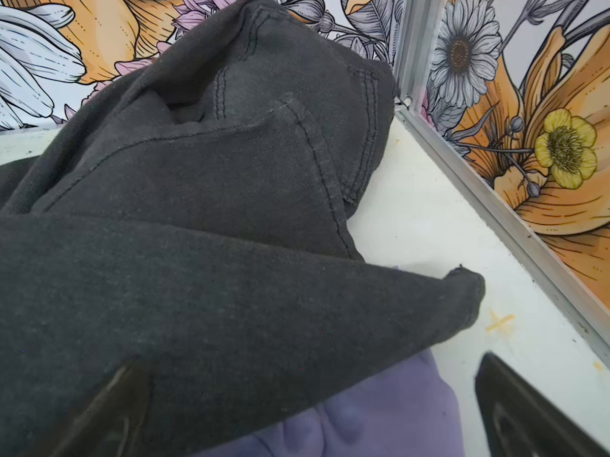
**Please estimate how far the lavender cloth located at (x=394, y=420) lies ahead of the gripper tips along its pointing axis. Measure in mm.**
30 millimetres

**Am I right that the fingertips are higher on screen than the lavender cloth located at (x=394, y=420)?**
Yes

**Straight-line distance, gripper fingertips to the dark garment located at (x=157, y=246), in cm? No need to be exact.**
6 centimetres

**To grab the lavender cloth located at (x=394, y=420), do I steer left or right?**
Right

